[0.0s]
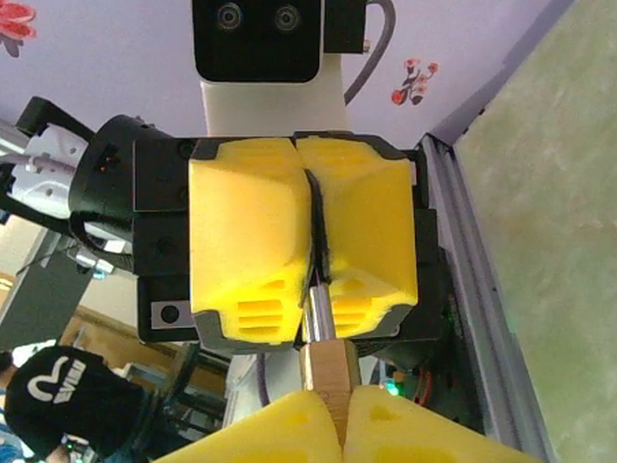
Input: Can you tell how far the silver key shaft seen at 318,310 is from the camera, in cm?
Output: 10.1
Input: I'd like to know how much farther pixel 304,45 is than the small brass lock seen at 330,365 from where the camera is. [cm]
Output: 7.8
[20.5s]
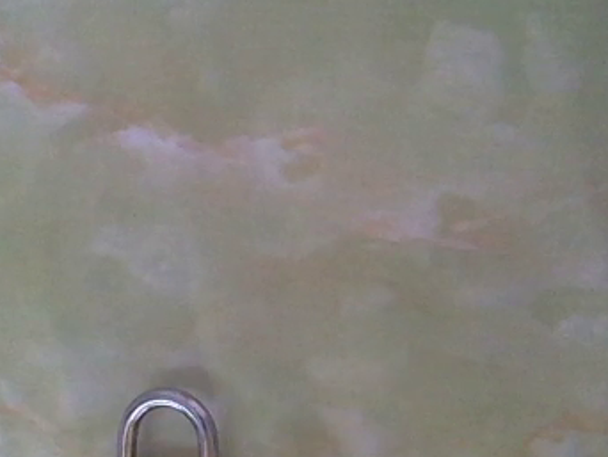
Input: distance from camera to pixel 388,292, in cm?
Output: 12.3
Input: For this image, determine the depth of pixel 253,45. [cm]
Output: 13.2
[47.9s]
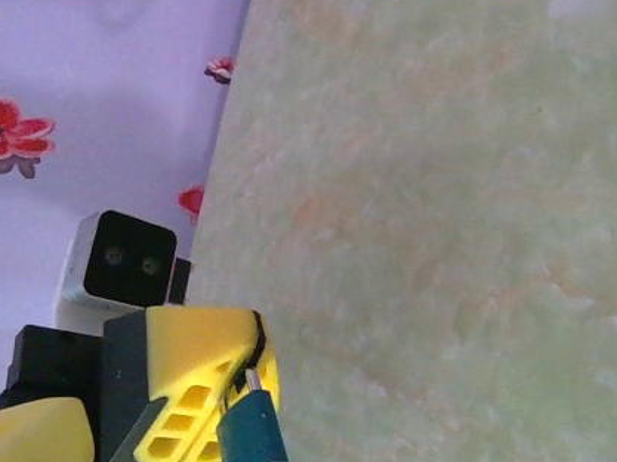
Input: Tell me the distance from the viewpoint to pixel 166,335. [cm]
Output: 20.3
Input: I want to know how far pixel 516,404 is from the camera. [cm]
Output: 23.6
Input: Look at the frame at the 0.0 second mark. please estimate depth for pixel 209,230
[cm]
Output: 11.3
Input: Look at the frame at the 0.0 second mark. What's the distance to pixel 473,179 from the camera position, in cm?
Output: 52.4
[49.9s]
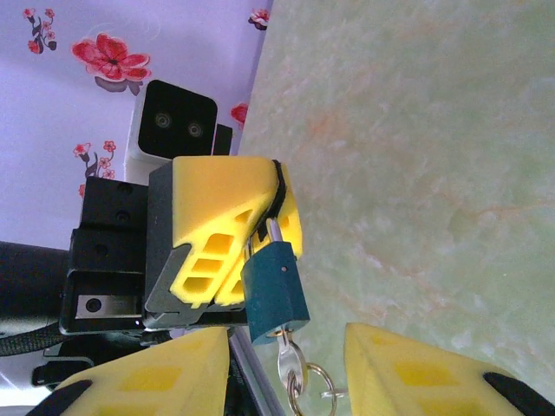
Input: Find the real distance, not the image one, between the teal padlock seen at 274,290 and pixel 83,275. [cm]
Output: 9.5
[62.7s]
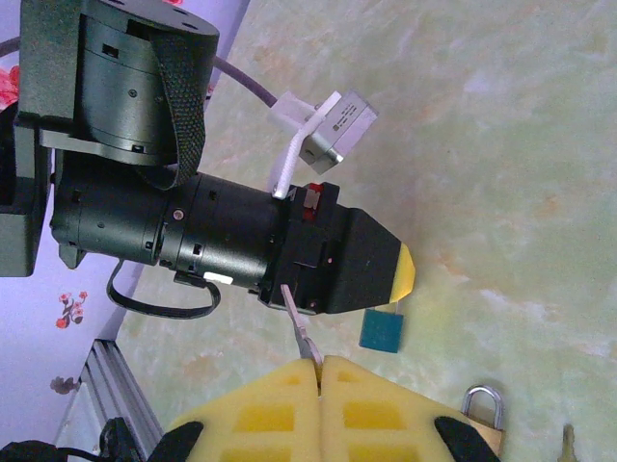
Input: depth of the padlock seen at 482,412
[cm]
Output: 19.5
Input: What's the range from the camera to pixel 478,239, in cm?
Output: 22.6
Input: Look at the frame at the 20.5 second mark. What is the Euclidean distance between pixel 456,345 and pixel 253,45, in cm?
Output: 6.6
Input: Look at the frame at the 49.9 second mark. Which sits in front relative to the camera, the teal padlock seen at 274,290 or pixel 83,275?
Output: teal padlock seen at 274,290
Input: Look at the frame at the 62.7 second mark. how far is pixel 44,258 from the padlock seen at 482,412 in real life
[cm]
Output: 65.8
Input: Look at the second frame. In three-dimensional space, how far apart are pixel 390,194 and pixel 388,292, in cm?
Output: 1.7
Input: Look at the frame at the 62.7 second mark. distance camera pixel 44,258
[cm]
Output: 59.8
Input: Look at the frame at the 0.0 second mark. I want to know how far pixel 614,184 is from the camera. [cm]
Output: 34.2
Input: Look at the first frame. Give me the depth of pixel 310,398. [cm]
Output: 8.6
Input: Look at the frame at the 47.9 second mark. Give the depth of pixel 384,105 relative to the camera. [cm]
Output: 37.2
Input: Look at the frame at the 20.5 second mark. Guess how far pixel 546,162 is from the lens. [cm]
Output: 12.0
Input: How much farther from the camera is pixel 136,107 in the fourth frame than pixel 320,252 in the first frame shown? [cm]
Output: 8.2
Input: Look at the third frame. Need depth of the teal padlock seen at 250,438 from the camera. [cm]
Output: 18.2
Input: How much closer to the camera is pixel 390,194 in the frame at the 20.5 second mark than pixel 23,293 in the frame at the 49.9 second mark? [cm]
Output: 5.9
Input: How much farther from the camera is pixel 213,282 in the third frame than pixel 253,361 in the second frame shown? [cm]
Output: 45.7
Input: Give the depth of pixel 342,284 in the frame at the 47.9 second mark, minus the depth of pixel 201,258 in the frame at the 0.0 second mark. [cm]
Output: 25.8
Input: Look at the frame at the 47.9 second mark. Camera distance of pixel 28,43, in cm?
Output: 66.0
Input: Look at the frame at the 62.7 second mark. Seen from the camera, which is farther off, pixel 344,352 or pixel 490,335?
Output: pixel 344,352
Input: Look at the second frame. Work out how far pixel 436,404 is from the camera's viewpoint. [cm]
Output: 12.0
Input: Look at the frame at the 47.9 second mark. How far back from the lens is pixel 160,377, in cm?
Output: 19.4
